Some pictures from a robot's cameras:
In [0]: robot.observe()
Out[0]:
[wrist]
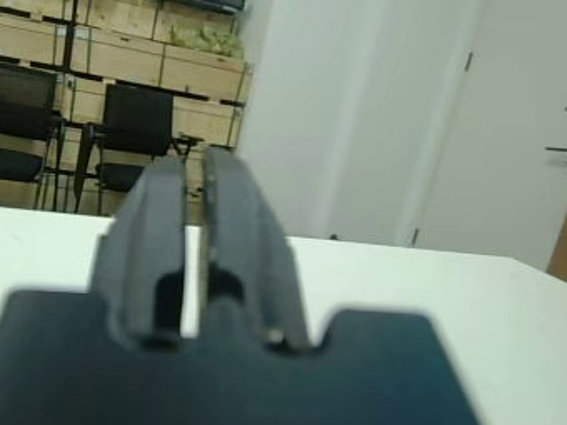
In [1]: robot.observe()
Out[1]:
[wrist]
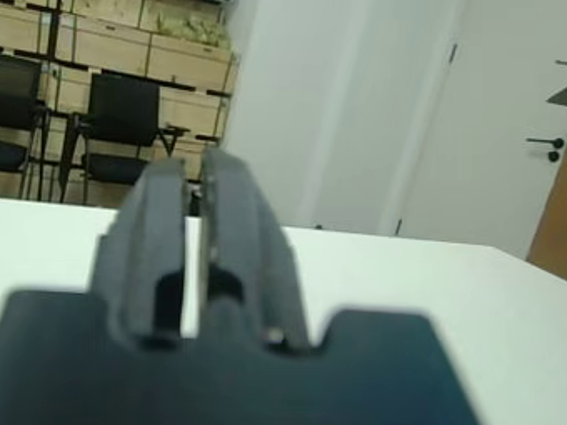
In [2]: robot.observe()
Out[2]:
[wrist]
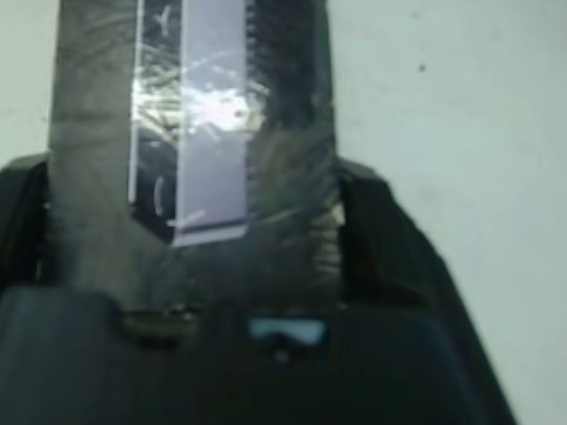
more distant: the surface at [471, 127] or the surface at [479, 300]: The surface at [471, 127].
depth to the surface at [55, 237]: 0.08 m.
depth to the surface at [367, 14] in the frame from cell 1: 3.28 m.
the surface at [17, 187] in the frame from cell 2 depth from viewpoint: 0.08 m.
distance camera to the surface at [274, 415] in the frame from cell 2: 0.05 m.
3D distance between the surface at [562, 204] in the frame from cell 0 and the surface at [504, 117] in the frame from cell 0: 0.63 m.
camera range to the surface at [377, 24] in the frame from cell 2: 0.19 m.
